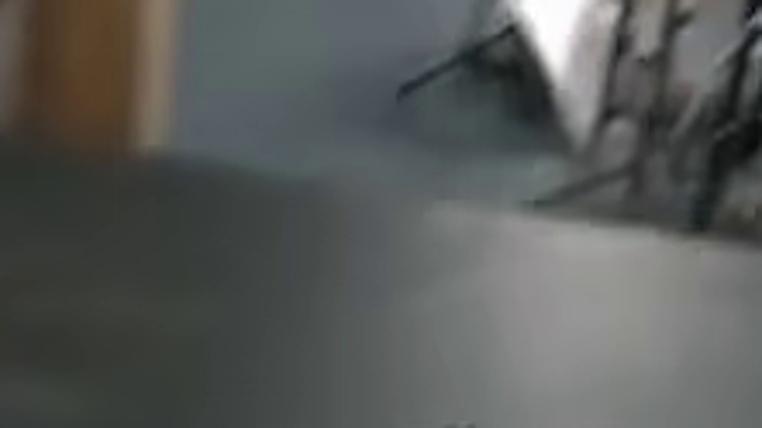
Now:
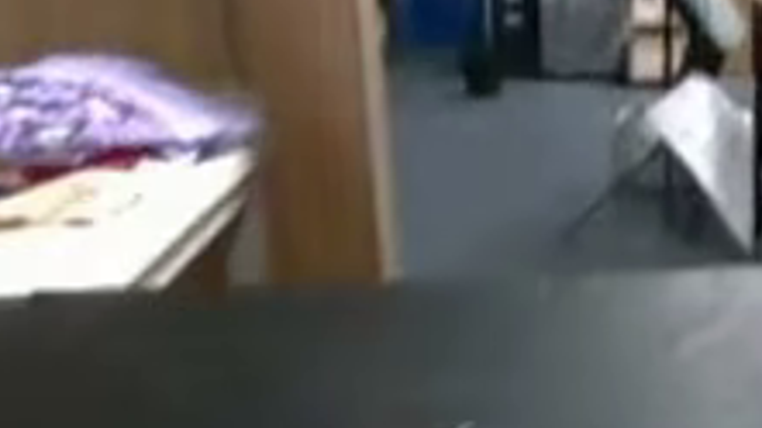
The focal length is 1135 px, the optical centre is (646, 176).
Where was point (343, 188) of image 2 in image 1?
[110, 3]
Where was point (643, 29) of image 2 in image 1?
out of view
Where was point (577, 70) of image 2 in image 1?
out of view
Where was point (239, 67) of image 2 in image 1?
out of view
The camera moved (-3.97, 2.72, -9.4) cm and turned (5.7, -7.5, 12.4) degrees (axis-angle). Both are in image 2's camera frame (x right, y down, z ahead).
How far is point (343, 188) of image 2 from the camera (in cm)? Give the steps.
Same point in image 1: (110, 3)
Lens distortion: small
Without the rotation = (110, 3) rotated by (-5.7, 7.5, -12.4) degrees = (272, 219)
Parallax in x = 272 − 343 = -71 px
Pixels from centre = 272 − 646 = -374 px
Depth = (focal length × move right − pixels from centre × move ahead) / parallax = (1135 × (-3.97) − (-374) × (-9.4)) / (-71) = (-4505.95 − 3515.6) / (-71) = -8021.55 / (-71) = 113.0 cm
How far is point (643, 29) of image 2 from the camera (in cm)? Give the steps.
Same point in image 1: out of view, so can't triangulate
Depth by eye ≈ 594.8 cm
